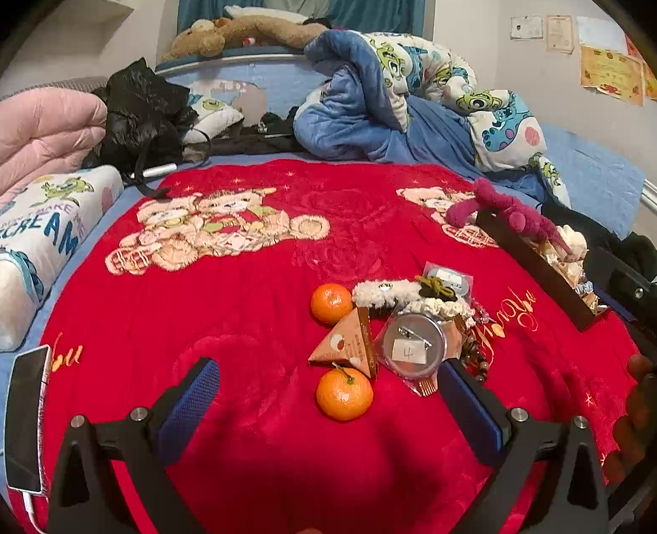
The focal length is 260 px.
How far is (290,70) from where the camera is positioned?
0.99 metres

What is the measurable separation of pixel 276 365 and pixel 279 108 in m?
1.29

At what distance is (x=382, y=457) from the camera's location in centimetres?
13.5

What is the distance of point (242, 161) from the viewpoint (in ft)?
2.60

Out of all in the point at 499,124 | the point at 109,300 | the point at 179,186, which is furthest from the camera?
the point at 499,124

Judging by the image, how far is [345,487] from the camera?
117 millimetres

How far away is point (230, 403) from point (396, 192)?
1.783ft

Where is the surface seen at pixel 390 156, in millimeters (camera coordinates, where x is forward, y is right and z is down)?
(827, 214, -390)

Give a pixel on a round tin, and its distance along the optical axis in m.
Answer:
(414, 347), 0.189 m

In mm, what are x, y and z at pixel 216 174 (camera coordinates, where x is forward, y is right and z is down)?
(589, -285, -240)

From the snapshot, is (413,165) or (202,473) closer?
(202,473)

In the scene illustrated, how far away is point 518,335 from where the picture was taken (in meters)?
0.22

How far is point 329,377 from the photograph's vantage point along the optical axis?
170mm

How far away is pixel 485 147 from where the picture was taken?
2.623 ft

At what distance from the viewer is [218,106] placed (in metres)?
0.97

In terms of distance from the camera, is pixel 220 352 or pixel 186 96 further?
pixel 186 96

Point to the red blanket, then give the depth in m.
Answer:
[243, 323], 0.221 m

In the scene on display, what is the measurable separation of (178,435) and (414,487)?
0.485ft

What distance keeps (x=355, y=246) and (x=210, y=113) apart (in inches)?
41.42
